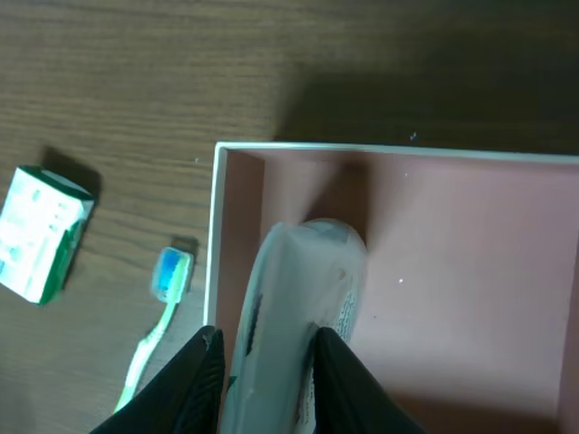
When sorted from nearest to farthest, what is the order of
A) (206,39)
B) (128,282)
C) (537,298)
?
(537,298) → (206,39) → (128,282)

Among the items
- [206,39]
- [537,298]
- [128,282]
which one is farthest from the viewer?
[128,282]

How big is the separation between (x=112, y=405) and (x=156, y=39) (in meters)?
0.277

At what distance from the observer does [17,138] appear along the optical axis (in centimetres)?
29.3

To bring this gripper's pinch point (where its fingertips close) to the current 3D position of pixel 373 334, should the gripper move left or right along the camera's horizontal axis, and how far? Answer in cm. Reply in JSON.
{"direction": "right", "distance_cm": 6.0}

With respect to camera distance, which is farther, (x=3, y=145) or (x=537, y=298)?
(x=3, y=145)

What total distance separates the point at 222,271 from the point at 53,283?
166 millimetres

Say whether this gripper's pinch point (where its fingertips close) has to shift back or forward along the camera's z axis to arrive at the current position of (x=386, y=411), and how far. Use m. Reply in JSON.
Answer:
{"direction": "back", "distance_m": 0.035}

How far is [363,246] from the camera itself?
0.251 m

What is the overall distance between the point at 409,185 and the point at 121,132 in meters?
0.204

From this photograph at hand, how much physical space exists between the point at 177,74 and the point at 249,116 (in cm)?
6.0

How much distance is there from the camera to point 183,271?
265 mm

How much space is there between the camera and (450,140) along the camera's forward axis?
0.244 meters

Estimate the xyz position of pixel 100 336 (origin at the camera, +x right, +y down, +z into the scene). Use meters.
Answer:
(-0.145, 0.092, 0.292)

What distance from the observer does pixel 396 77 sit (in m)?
0.247

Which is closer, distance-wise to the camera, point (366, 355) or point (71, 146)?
point (366, 355)

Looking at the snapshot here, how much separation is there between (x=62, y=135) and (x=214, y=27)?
14.1 cm

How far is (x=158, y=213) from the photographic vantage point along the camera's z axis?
0.278 meters

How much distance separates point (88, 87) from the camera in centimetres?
28.1

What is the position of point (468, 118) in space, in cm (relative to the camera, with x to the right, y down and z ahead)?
(10.7, -5.9, 24.1)

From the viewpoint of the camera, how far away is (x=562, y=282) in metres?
0.236

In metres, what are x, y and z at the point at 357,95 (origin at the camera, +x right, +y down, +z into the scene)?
(0.043, -0.077, 0.251)

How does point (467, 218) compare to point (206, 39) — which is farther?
point (206, 39)

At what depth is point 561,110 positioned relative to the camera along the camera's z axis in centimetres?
23.4

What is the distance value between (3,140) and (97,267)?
129 millimetres

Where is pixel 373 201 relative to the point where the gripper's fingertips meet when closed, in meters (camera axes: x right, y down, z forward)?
(0.059, -0.044, 0.157)

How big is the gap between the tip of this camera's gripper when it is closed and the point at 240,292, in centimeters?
13.2
